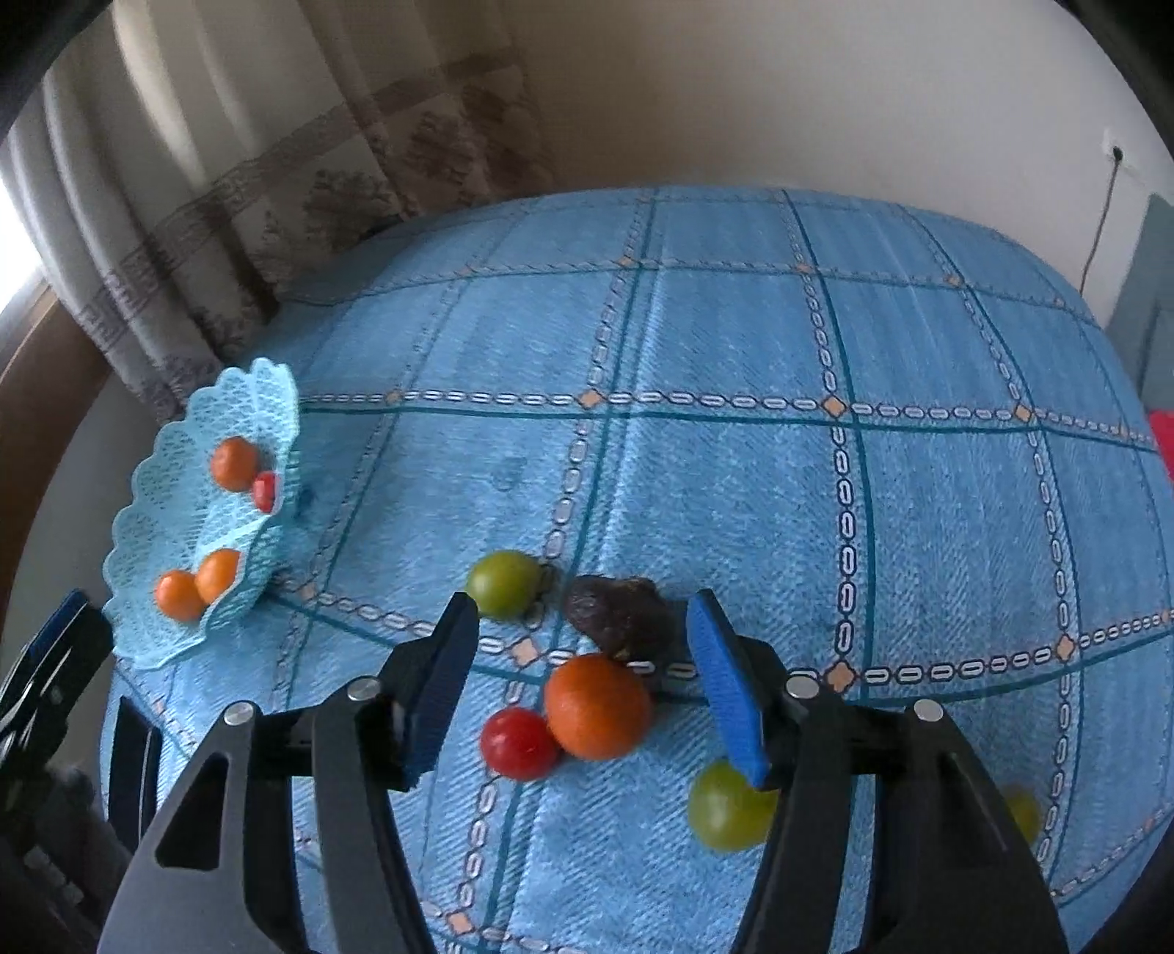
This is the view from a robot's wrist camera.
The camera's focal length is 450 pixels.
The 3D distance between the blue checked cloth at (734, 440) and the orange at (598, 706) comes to one hundred thirty-five millimetres.
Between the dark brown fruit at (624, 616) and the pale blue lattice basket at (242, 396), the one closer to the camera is the dark brown fruit.
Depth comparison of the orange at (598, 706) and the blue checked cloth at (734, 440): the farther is the blue checked cloth.
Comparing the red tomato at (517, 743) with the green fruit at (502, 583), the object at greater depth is the green fruit.
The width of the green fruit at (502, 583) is twenty-eight millimetres.
